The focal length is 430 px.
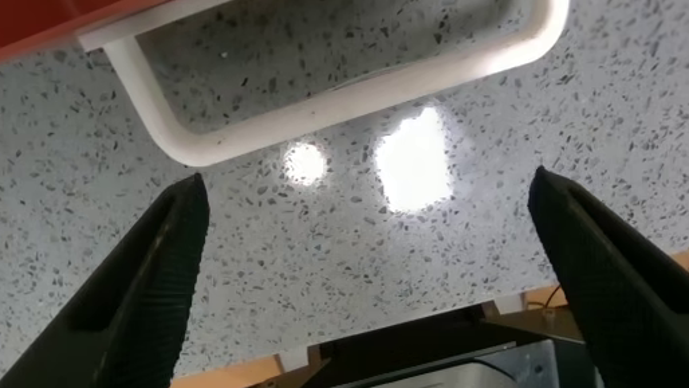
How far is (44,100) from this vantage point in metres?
0.175

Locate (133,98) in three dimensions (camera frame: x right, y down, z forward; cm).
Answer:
(-7.1, -3.2, 14.5)

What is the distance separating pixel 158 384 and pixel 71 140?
0.458 feet

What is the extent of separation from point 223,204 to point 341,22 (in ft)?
0.310

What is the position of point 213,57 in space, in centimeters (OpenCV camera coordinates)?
(-5.2, -5.5, 17.3)

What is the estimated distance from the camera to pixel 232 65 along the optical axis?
17.5 centimetres

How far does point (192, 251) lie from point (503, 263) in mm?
168

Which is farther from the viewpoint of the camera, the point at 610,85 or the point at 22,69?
the point at 610,85

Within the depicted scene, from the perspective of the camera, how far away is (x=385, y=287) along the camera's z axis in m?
0.223

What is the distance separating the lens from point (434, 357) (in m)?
0.317

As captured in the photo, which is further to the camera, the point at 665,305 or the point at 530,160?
the point at 530,160

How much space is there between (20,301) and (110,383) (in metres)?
0.192

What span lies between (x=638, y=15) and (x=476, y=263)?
12.8 centimetres

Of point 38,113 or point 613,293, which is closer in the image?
point 613,293

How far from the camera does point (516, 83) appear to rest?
18.7cm

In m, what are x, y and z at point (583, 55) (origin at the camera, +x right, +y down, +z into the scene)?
(0.101, -0.058, 0.184)

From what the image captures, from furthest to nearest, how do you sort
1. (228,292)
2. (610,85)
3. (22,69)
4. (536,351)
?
(536,351) > (228,292) > (610,85) > (22,69)

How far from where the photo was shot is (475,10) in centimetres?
17.4

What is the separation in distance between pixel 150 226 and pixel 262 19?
10.7 cm

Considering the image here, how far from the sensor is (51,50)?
16.8cm

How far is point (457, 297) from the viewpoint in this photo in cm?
22.9

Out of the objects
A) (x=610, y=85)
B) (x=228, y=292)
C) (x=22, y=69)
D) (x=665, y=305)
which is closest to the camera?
(x=665, y=305)

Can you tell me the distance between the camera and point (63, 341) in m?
0.069
